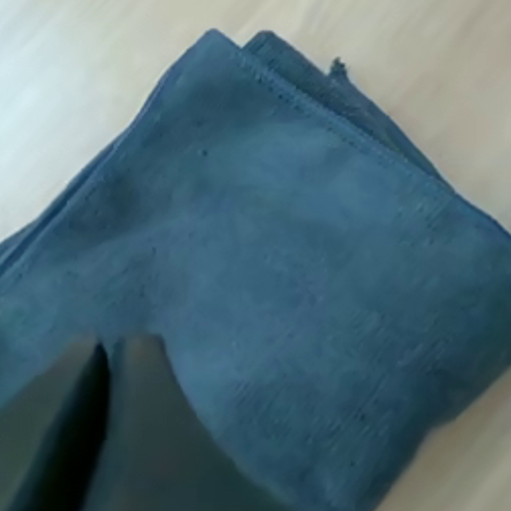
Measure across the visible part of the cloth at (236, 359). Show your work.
True size ≈ 17.4 cm
Endpoints: (63, 193), (380, 497)
Apparent size = √((380 - 63)² + (497 - 193)²) = 439 px
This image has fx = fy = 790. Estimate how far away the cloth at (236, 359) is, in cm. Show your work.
Depth = focal length × true size / apparent size = 790 × 17.4 / 439 = 31.3 cm
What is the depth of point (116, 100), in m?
0.387
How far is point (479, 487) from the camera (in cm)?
27.1
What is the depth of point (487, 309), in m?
0.262
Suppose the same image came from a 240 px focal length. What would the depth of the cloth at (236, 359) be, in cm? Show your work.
Depth = focal length × true size / apparent size = 240 × 17.4 / 439 = 9.5 cm
